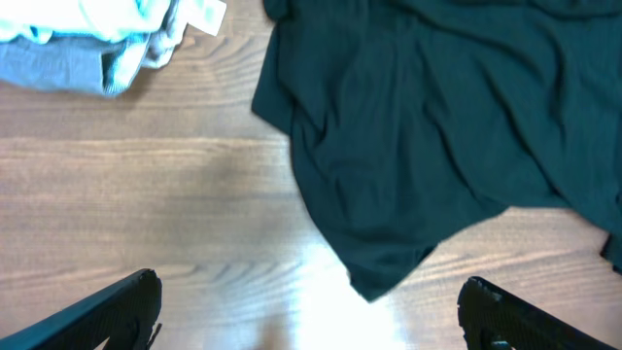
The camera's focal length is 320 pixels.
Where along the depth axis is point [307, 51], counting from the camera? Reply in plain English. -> The range from the camera to point [307, 51] is 34.1cm.
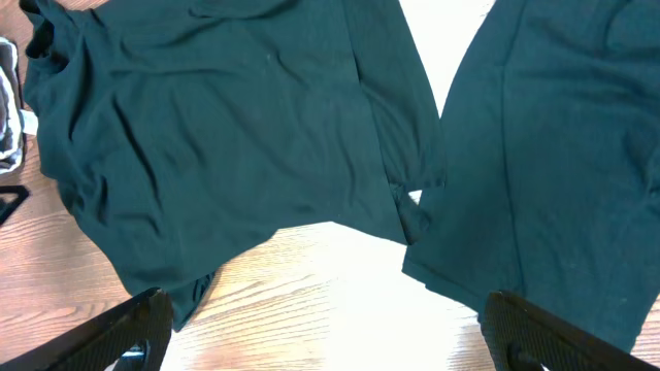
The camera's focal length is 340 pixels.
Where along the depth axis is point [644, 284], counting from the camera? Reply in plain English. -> The range from the camera to point [644, 284] is 30.3cm.
